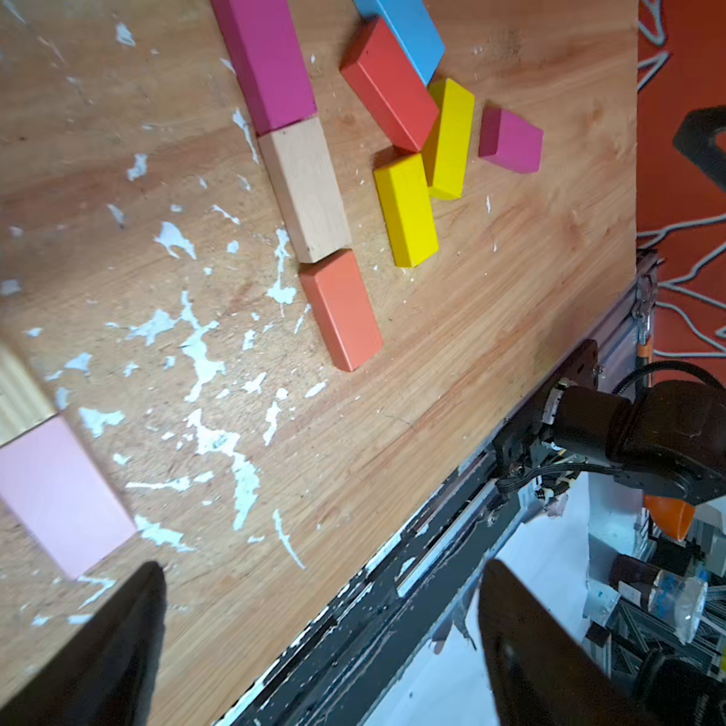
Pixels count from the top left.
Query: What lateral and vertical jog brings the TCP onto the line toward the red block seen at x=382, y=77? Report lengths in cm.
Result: 3.2 centimetres to the right and 11.2 centimetres up
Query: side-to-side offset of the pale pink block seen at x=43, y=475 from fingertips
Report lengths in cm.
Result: 10.4 centimetres to the left
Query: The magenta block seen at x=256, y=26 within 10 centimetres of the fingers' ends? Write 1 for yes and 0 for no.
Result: 0
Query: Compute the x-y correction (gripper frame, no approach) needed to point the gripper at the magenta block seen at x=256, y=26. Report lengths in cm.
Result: 2.7 centimetres to the left and 12.5 centimetres up
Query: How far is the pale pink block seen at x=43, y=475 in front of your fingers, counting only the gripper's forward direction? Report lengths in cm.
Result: 5.3 centimetres
